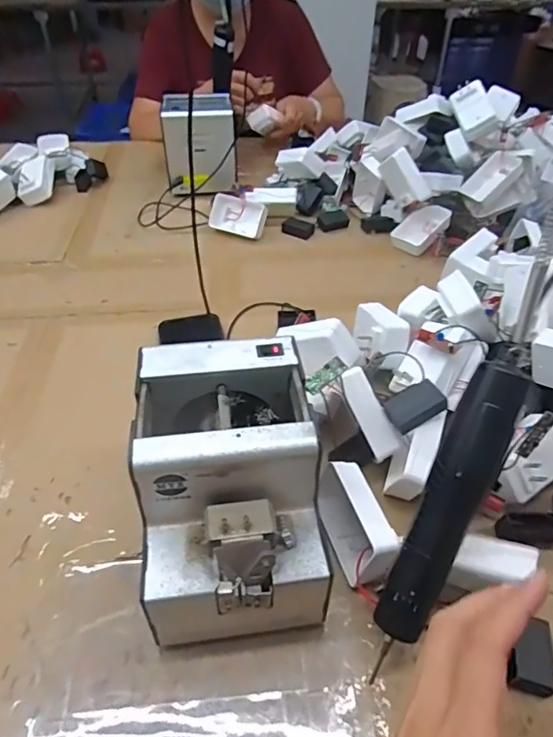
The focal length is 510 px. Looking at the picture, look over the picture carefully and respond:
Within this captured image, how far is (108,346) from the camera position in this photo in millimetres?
618

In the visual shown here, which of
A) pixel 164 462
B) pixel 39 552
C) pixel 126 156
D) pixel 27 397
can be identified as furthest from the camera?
pixel 126 156

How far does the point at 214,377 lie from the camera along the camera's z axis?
0.390 m

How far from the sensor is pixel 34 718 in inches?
13.35

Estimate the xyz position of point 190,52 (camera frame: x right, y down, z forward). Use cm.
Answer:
(-20.4, -74.8, 120.3)

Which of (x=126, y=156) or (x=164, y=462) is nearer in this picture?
(x=164, y=462)

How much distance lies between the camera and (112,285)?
0.722m

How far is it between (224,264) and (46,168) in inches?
16.14

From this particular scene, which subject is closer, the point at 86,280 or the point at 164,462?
the point at 164,462

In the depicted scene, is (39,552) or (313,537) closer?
(313,537)

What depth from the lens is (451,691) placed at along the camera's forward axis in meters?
0.223

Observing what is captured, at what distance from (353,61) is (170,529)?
2.221 meters

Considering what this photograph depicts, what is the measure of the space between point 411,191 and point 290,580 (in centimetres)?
65.3

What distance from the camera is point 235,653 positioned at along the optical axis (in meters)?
0.374

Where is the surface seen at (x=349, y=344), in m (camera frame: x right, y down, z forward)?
(0.075, -0.024, 0.516)

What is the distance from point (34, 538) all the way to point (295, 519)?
23.5cm

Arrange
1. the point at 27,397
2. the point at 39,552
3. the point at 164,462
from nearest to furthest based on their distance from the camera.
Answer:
the point at 164,462
the point at 39,552
the point at 27,397

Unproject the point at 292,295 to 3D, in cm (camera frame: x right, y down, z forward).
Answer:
(2.4, -10.9, 75.2)

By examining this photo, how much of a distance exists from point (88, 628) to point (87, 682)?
0.119 ft

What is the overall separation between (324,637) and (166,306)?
45.9cm

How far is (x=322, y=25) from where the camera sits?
196.4 centimetres

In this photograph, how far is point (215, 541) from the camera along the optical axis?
12.93 inches

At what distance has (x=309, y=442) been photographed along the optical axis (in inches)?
13.28
